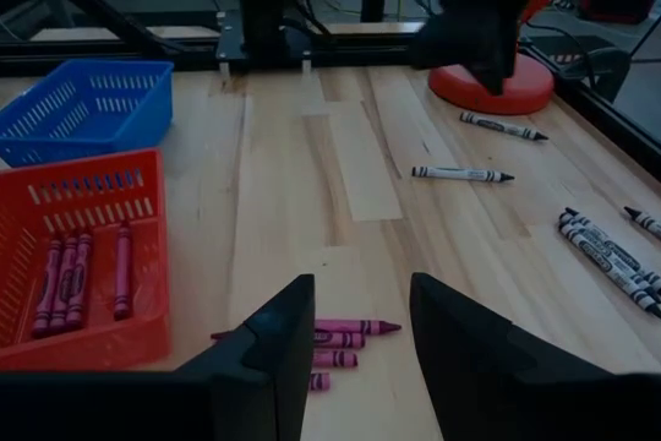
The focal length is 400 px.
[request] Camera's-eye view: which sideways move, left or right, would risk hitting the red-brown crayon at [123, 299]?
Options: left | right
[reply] left
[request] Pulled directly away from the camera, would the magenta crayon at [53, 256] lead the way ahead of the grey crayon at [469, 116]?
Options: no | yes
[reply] no
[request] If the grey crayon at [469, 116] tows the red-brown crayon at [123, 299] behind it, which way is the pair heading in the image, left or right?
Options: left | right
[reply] right
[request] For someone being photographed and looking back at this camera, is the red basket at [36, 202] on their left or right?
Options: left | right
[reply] right
